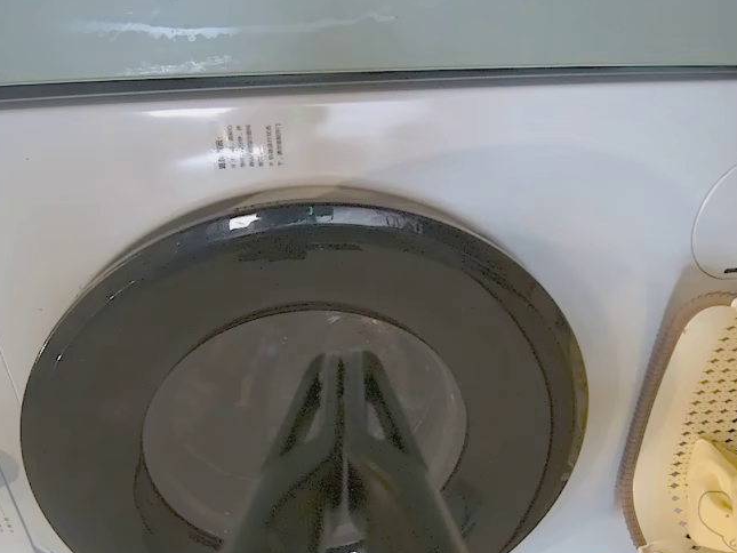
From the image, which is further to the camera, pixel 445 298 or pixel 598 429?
pixel 598 429

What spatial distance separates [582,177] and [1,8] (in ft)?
1.33

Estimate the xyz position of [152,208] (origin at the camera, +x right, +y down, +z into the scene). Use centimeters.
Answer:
(-15.2, -4.7, 38.9)

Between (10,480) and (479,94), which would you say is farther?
(10,480)

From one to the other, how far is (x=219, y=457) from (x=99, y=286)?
22.6 centimetres

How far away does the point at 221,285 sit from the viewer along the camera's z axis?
0.39m

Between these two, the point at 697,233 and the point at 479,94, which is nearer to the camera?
the point at 479,94

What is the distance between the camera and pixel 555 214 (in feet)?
1.46

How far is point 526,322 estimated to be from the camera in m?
0.43

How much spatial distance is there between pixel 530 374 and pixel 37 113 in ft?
1.32

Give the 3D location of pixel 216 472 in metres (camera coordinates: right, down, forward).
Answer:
(-0.145, 0.186, 0.520)

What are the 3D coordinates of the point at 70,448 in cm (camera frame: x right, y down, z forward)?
(-24.0, 13.8, 43.3)

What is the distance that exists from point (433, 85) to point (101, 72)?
21.7 cm

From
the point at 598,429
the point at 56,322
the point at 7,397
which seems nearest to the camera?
the point at 56,322

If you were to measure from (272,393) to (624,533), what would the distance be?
1.442 ft

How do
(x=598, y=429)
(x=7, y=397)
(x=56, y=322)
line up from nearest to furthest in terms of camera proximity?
(x=56, y=322) → (x=7, y=397) → (x=598, y=429)

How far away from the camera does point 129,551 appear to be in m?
0.50

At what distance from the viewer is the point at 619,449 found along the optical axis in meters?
0.57

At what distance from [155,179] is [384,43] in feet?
0.58

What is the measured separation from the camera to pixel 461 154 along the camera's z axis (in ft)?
1.35

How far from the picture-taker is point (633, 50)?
403mm

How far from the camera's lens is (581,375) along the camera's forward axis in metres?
0.46

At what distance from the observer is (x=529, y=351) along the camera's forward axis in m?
0.45
